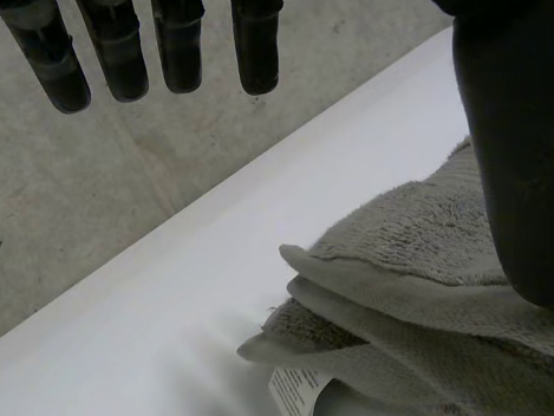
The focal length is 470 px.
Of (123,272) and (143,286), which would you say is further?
(123,272)

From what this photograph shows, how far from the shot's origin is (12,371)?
439 mm

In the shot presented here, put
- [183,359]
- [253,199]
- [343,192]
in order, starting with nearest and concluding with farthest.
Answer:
[183,359] → [343,192] → [253,199]

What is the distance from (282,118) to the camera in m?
0.769

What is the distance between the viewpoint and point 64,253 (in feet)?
2.030

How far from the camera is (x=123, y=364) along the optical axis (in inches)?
13.07

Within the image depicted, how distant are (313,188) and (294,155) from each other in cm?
17.1

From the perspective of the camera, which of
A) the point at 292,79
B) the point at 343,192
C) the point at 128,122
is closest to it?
the point at 343,192

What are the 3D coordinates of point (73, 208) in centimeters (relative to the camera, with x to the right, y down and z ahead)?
(-27.6, 0.1, 62.3)

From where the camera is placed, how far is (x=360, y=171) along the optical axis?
1.461ft

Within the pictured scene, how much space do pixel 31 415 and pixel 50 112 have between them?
404 mm

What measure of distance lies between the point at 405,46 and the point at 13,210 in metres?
0.721

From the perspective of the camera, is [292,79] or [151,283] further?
[292,79]

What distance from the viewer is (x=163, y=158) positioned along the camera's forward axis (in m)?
0.678

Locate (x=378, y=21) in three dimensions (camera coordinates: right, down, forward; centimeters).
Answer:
(18.3, -33.5, 85.4)

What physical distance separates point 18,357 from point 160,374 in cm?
26.9

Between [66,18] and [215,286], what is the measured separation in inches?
17.71

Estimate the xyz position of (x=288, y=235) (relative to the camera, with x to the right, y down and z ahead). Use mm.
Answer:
(10, 24, 391)

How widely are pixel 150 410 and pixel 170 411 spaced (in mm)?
18

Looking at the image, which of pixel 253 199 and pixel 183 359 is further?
pixel 253 199

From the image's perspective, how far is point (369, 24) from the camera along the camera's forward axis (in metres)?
0.844

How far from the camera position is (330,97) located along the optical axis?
81.2 centimetres

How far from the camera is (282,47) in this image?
0.762 meters
